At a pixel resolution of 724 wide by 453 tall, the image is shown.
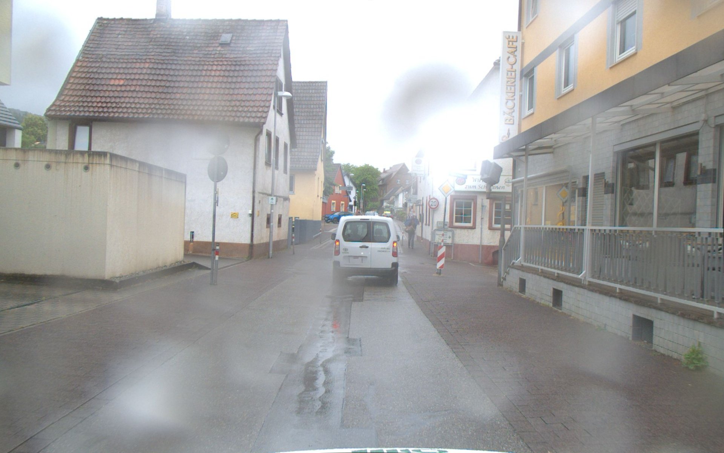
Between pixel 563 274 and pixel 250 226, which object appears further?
pixel 250 226

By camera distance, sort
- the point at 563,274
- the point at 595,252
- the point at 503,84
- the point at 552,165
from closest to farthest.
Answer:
the point at 595,252, the point at 563,274, the point at 552,165, the point at 503,84

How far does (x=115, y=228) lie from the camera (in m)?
12.5

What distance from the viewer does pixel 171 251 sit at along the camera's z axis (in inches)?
651

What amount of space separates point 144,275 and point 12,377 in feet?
26.1

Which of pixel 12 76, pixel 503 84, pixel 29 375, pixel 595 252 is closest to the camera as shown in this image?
pixel 29 375

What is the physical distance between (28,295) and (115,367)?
18.8 feet

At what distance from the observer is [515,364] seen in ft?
22.6

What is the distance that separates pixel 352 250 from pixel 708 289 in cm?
985

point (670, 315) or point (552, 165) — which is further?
point (552, 165)

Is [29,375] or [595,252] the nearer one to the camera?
[29,375]

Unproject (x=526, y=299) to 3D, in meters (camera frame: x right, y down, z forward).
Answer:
(3.32, 1.54, 12.76)

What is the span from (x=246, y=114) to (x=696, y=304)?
19.5 m

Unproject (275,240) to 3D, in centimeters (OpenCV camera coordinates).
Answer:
(-419, 75, 2748)

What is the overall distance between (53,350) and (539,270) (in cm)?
929

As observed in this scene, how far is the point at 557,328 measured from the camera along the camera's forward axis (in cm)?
932

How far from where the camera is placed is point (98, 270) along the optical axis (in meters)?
12.1

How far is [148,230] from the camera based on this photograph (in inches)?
575

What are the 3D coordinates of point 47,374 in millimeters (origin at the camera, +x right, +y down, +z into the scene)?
(-3031, 1367, 5762)

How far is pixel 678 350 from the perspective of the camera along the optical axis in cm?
717

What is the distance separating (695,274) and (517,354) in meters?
2.23

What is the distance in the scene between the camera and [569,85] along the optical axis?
1599cm

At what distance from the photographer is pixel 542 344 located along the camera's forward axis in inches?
313
